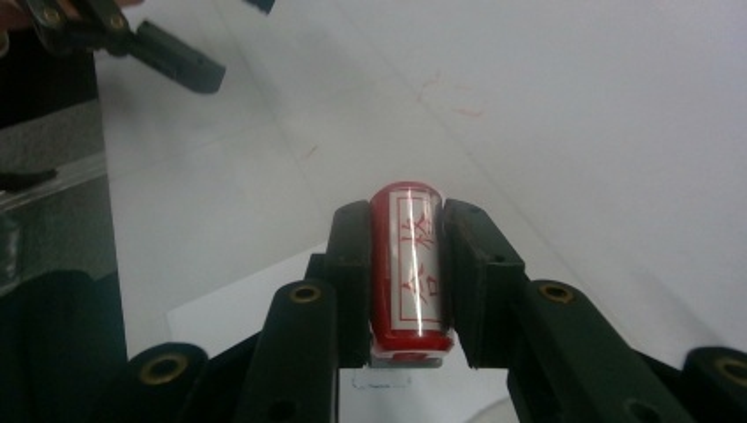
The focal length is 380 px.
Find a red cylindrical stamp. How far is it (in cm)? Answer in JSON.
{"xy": [407, 312], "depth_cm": 8.4}
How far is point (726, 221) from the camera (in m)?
0.19
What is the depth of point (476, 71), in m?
0.27
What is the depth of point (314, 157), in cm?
23.0
